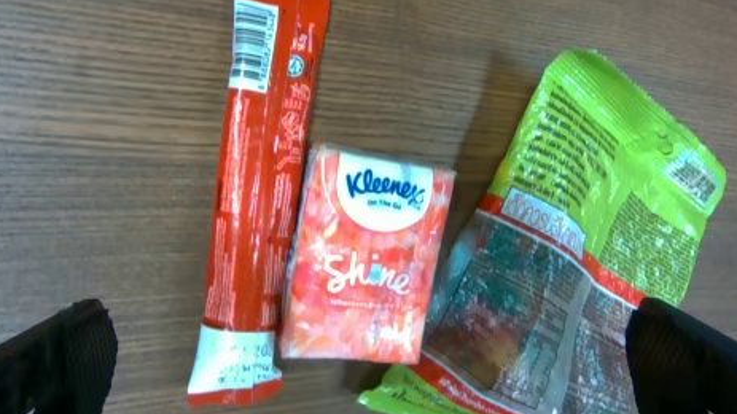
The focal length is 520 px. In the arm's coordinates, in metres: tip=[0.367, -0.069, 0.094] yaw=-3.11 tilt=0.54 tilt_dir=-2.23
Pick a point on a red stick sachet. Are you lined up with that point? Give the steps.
Red stick sachet: at (258, 175)
Where the gripper would land: (276, 226)
Offset right in the image ≈ -0.005 m
Offset up in the image ≈ 0.018 m
Image right, in the arm's axes = (cos(yaw), sin(yaw)) = (cos(-3.11), sin(-3.11)) = (-1.000, -0.032)
Image up, in the arm's axes = (-sin(yaw), cos(yaw)) = (0.032, -1.000)
Move = offset right * image right + offset up * image up = -0.005 * (-1.000, -0.032) + 0.018 * (0.032, -1.000) = (0.006, -0.018) m
New position = tip + move = (0.367, -0.069) + (0.006, -0.018) = (0.373, -0.087) m
Distance to move = sqrt(0.006^2 + (-0.018)^2) = 0.019 m
Lined up (within 0.02 m)? 0.019 < 0.02, so yes
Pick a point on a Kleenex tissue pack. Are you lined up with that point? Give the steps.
Kleenex tissue pack: at (371, 253)
Where the gripper would land: (276, 226)
Offset right in the image ≈ 0.031 m
Offset up in the image ≈ -0.009 m
Image right, in the arm's axes = (cos(yaw), sin(yaw)) = (cos(-3.11), sin(-3.11)) = (-1.000, -0.032)
Image up, in the arm's axes = (-sin(yaw), cos(yaw)) = (0.032, -1.000)
Move = offset right * image right + offset up * image up = 0.031 * (-1.000, -0.032) + (-0.009) * (0.032, -1.000) = (-0.031, 0.008) m
New position = tip + move = (0.367, -0.069) + (-0.031, 0.008) = (0.336, -0.061) m
Distance to move = sqrt((-0.031)^2 + 0.008^2) = 0.032 m
Lined up (within 0.02 m)? 0.032 >= 0.02, so no
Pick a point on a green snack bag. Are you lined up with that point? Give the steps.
Green snack bag: at (581, 253)
Where the gripper would land: (276, 226)
Offset right in the image ≈ 0.130 m
Offset up in the image ≈ -0.019 m
Image right, in the arm's axes = (cos(yaw), sin(yaw)) = (cos(-3.11), sin(-3.11)) = (-1.000, -0.032)
Image up, in the arm's axes = (-sin(yaw), cos(yaw)) = (0.032, -1.000)
Move = offset right * image right + offset up * image up = 0.130 * (-1.000, -0.032) + (-0.019) * (0.032, -1.000) = (-0.131, 0.015) m
New position = tip + move = (0.367, -0.069) + (-0.131, 0.015) = (0.236, -0.054) m
Distance to move = sqrt((-0.131)^2 + 0.015^2) = 0.132 m
Lined up (within 0.02 m)? 0.132 >= 0.02, so no
